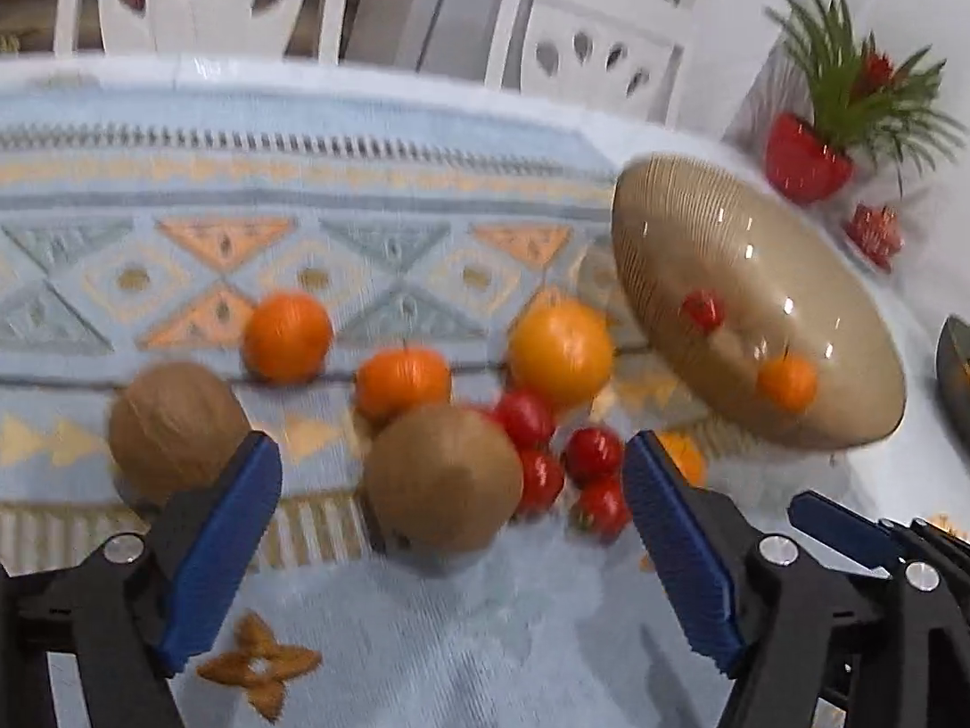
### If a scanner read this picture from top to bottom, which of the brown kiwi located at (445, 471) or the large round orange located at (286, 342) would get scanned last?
the brown kiwi

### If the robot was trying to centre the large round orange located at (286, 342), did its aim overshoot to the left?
no

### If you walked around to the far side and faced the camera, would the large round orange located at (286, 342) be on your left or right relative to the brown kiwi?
right

